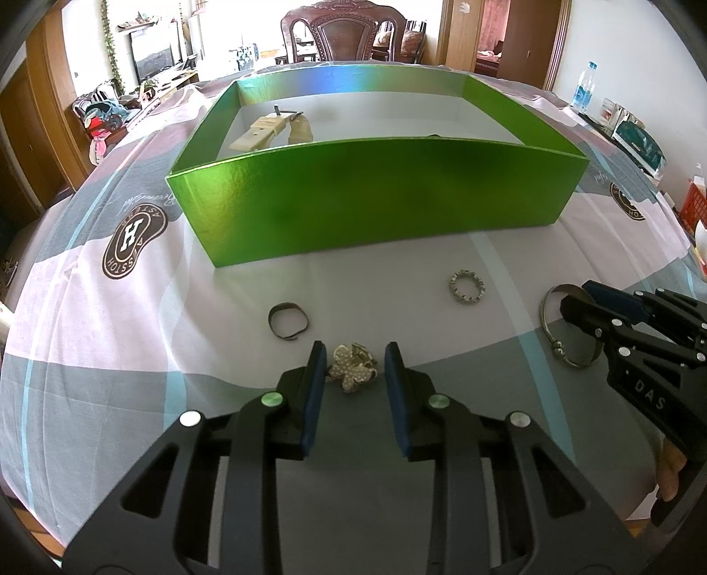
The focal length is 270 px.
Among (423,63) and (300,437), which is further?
(423,63)

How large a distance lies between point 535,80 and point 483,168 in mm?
3112

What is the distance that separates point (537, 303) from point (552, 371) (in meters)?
0.047

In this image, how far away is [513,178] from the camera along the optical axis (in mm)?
141

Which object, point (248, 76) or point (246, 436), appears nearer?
point (246, 436)

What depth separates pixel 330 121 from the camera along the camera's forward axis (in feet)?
0.899

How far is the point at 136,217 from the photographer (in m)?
0.188

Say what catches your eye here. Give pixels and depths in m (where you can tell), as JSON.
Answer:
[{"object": "dark ring", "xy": [287, 321]}, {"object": "green box", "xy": [376, 199], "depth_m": 0.140}, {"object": "pearly flower brooch", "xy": [351, 374], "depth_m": 0.118}, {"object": "beige strap", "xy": [270, 131], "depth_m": 0.153}, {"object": "water bottle", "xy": [586, 86]}, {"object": "studded ring", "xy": [466, 286]}]

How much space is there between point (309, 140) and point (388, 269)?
0.424 feet

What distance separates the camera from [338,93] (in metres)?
0.250

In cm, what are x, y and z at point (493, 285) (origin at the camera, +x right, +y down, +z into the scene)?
(8.8, 0.3, 15.5)

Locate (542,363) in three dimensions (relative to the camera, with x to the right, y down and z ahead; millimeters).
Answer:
(109, 48, 125)

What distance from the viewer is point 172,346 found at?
127 mm

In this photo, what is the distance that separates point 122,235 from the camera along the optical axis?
17.8cm

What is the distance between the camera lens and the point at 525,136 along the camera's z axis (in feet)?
0.639

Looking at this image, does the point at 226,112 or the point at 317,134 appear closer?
the point at 226,112

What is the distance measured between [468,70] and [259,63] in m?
3.884

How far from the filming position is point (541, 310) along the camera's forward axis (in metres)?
0.144
